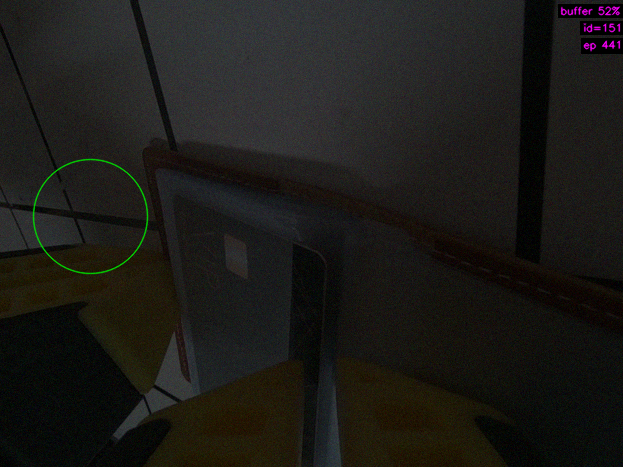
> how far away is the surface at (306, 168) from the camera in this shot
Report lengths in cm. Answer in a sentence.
Looking through the camera, the surface at (306, 168) is about 9.2 centimeters away.
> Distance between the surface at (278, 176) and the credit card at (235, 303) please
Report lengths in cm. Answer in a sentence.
The actual distance between the surface at (278, 176) and the credit card at (235, 303) is close to 4.2 centimeters.
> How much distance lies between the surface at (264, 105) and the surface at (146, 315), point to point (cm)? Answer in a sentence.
The segment joining the surface at (264, 105) and the surface at (146, 315) has a length of 7.4 centimeters.
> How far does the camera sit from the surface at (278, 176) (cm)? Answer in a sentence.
The picture puts the surface at (278, 176) at a depth of 9.8 centimeters.
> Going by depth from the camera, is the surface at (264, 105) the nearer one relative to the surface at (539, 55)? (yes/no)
no
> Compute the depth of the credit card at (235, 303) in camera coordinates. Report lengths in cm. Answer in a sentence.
The scene depth at the credit card at (235, 303) is 11.6 centimeters.
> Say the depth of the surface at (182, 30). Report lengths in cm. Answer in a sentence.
The range from the camera to the surface at (182, 30) is 10.0 centimeters.
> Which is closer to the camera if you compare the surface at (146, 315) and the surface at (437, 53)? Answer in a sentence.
When the surface at (146, 315) and the surface at (437, 53) are compared by distance to the camera, the closer is the surface at (437, 53).
